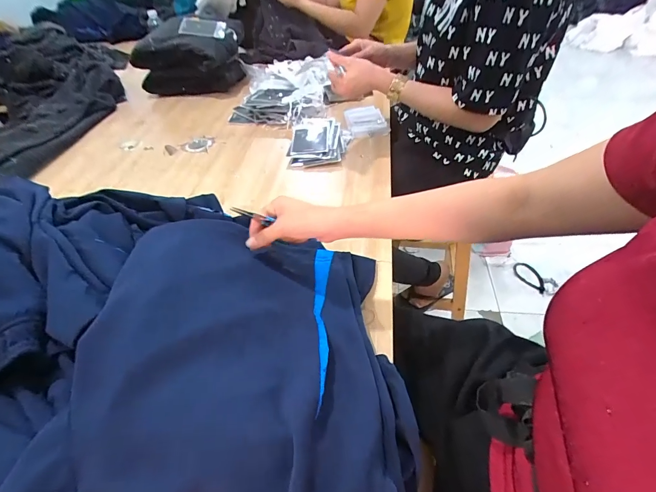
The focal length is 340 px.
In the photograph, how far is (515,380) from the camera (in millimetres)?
334

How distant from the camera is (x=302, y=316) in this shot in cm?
41.1

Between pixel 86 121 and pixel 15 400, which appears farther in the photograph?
pixel 86 121

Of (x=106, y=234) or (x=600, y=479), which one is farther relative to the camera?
(x=106, y=234)

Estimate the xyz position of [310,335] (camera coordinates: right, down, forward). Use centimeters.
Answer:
(-2.0, 10.2, 38.7)

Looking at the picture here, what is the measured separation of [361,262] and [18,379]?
0.43m

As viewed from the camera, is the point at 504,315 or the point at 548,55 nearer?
the point at 548,55

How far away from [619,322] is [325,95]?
3.171 feet

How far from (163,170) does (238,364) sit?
2.245 feet

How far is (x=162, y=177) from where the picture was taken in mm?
833

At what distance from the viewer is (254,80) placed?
3.645 feet

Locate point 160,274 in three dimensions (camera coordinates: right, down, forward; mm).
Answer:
(-180, 31, 364)

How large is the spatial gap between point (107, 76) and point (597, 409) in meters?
1.46

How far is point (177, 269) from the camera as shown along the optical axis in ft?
1.22

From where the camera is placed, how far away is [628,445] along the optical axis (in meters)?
0.16

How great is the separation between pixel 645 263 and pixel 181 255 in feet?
1.31

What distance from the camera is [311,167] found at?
0.77m

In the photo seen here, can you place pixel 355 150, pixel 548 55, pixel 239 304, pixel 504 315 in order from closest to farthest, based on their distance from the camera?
pixel 239 304, pixel 548 55, pixel 355 150, pixel 504 315

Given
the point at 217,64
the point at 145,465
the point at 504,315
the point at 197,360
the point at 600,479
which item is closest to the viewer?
the point at 600,479

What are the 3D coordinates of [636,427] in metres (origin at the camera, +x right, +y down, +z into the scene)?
(0.144, 0.085, 0.158)

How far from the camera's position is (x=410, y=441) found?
0.35 m

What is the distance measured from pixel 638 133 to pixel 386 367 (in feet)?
1.06

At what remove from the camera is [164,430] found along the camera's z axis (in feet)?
0.86
